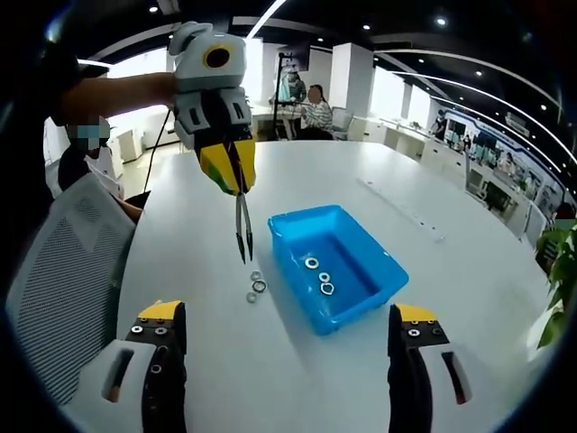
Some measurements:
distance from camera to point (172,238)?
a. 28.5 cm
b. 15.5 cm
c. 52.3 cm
a
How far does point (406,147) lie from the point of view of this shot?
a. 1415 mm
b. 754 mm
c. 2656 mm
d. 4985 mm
c
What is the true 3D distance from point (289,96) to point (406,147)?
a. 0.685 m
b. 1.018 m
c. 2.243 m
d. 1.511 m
c
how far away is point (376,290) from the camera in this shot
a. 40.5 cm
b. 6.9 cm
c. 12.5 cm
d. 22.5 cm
d
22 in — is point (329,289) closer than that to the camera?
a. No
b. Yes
b
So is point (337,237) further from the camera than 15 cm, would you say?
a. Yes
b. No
a
